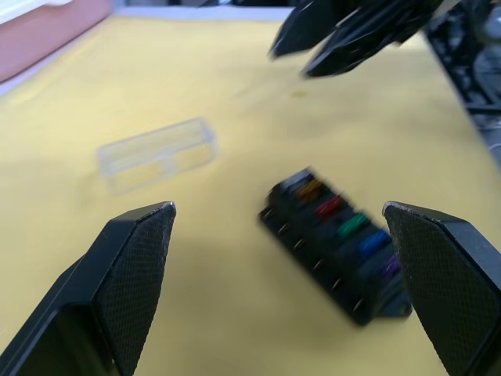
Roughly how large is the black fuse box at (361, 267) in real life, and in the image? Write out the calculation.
Physical size ≈ 9.9 cm
Edges: (281, 182), (406, 315)
Apparent size = √((406 − 281)² + (315 − 182)²) = 183 px
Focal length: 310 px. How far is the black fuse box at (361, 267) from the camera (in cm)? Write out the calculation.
Distance from the camera = focal length × physical size ÷ apparent size = 310 × 9.9 ÷ 183 = 16.8 cm
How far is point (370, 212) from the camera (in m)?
0.217
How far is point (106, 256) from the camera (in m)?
0.064
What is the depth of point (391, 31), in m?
0.170
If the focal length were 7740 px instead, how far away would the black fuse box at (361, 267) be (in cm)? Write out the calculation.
Distance from the camera = focal length × physical size ÷ apparent size = 7740 × 9.9 ÷ 183 = 418.7 cm
